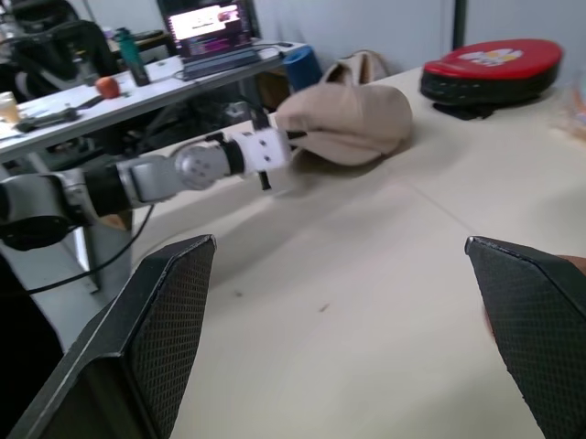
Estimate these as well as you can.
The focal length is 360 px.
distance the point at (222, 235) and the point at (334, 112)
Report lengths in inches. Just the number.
9.3
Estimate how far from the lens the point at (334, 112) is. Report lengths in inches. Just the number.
20.5
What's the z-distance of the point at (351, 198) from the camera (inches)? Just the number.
19.2
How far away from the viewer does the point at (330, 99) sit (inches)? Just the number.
20.9
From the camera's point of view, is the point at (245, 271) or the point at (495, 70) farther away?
point at (495, 70)
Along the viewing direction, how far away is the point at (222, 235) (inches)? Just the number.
18.8
